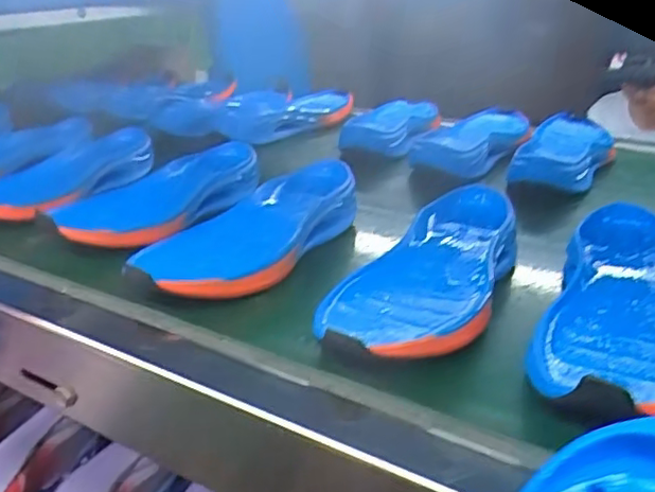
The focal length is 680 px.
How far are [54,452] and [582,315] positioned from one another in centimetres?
71.8

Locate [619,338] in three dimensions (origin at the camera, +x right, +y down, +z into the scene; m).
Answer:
(0.177, 0.056, 0.411)

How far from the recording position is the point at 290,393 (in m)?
0.39

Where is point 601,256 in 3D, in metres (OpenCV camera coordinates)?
(0.203, 0.007, 0.502)

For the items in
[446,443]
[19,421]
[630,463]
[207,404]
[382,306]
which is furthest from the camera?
[19,421]

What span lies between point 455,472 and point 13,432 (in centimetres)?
76.3

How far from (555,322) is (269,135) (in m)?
0.55

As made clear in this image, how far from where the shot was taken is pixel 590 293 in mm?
447

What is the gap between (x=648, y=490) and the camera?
0.24m

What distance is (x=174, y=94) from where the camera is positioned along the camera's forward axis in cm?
104.2

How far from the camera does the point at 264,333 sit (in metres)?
0.46

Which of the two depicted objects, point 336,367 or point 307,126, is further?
point 307,126

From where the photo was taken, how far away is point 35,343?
0.48 metres

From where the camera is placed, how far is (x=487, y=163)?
76.7 cm

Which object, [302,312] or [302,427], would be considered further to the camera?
[302,312]

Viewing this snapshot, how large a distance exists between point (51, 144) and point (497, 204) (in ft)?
1.70

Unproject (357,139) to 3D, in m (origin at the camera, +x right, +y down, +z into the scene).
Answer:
(0.036, -0.126, 0.803)

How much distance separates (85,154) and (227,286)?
339mm

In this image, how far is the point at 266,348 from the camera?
17.33 inches

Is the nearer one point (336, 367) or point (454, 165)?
point (336, 367)

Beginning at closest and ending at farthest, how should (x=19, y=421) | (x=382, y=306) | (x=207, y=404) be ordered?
(x=207, y=404) → (x=382, y=306) → (x=19, y=421)

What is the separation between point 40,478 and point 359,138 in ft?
1.94

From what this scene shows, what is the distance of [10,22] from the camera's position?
2.927 ft
